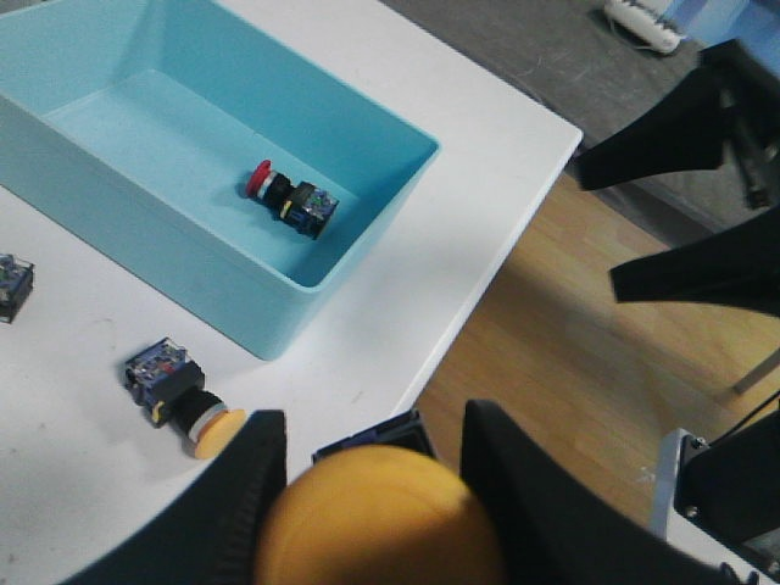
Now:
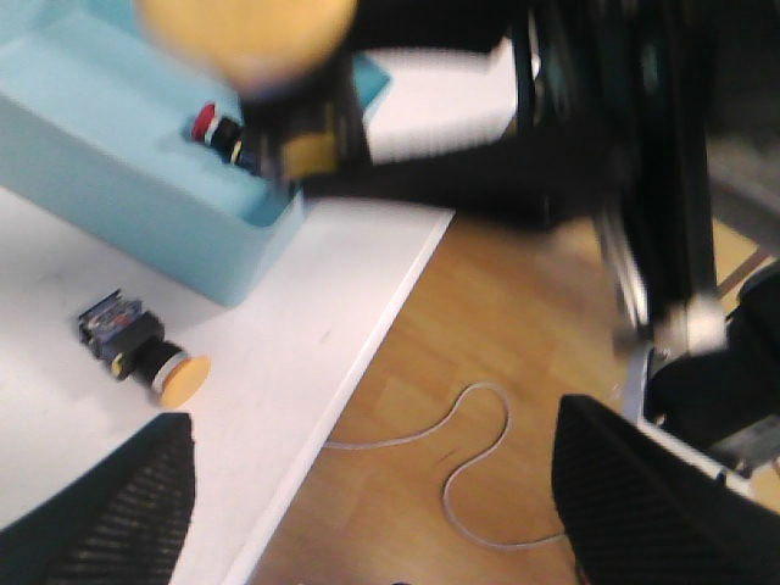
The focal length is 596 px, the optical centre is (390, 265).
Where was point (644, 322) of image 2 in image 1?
moved
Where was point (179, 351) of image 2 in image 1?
[218, 402]
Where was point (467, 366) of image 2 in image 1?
hidden
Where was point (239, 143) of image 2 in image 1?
[289, 202]
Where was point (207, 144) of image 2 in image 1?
[260, 200]
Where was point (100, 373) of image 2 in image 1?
[139, 418]
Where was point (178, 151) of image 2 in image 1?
[232, 206]
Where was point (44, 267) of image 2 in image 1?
[97, 310]
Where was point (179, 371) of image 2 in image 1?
[216, 422]
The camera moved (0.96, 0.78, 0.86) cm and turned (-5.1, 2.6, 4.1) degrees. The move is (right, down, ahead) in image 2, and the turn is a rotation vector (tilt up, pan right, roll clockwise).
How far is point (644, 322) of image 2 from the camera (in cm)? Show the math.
Match in image 1: it moved, so can't triangulate
Depth by eye ≈ 16.0 cm
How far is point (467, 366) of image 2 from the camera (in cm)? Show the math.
Match in image 1: hidden, so can't triangulate
Depth by eye ≈ 156.4 cm
